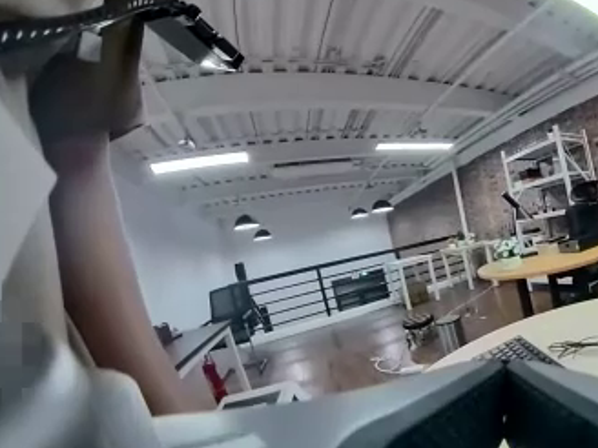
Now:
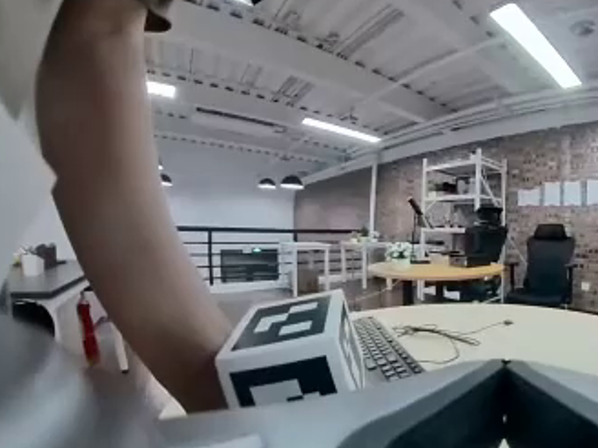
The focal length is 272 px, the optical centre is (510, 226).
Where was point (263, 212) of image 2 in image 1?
[362, 239]
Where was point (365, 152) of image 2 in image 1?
[441, 160]
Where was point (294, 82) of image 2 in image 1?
[357, 114]
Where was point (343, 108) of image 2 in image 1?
[410, 124]
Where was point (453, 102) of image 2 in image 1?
[514, 87]
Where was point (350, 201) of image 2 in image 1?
[439, 209]
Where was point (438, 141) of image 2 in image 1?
[509, 129]
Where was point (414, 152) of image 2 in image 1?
[489, 147]
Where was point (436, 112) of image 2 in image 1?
[500, 101]
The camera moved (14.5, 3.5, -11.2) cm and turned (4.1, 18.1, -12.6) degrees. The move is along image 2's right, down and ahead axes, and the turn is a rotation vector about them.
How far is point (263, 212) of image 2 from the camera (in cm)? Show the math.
Match in image 1: (362, 239)
Lens distortion: too large to triangulate
Depth by eye ≈ 444.7 cm
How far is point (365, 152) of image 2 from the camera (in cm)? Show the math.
Match in image 1: (441, 160)
Lens distortion: too large to triangulate
Depth by eye ≈ 514.2 cm
